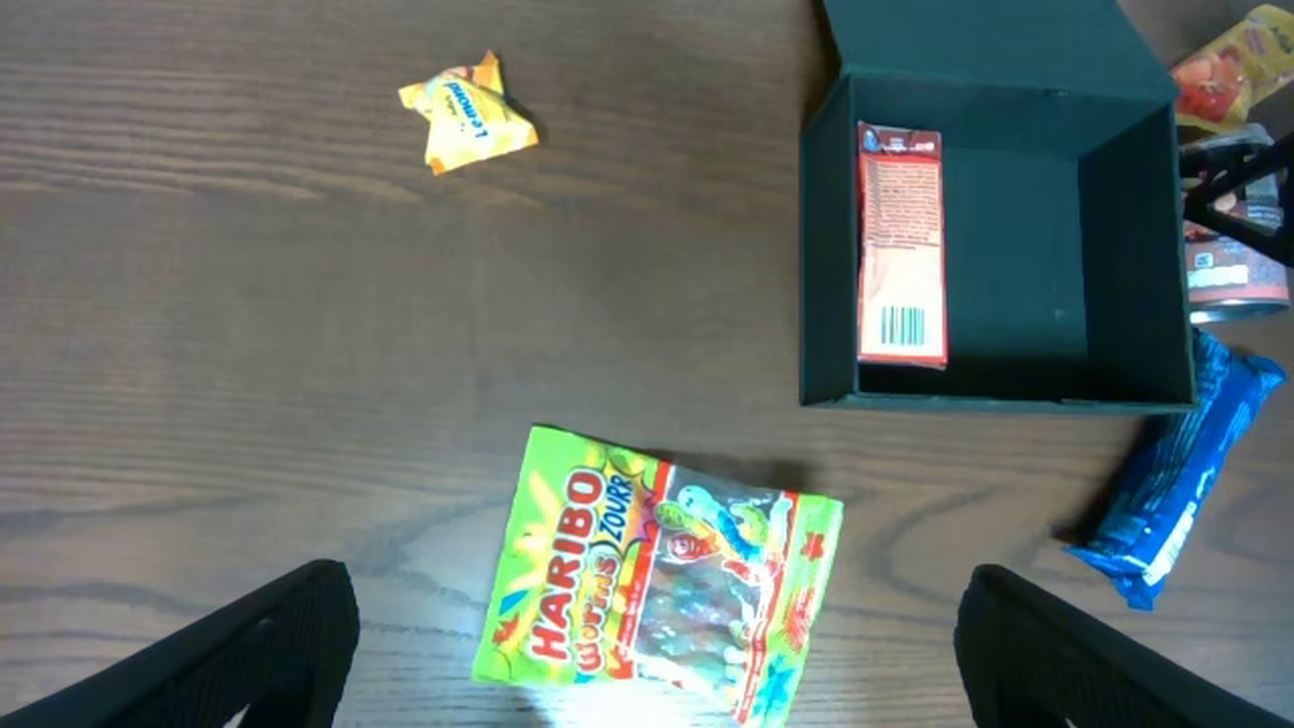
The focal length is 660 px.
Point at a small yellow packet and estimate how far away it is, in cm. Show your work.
Position in the image: (482, 130)
Edges: (449, 72), (485, 158)
Size in pixels = √((485 - 449)² + (158 - 72)²) = 93 px
Real size ≈ 5.6 cm
Distance from the camera = focal length × real size / size in pixels = 660 × 5.6 / 93 = 39.7 cm
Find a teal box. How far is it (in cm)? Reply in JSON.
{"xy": [1032, 77], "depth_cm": 37.1}
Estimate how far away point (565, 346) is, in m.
0.41
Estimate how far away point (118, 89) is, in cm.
40.2
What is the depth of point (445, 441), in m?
0.39
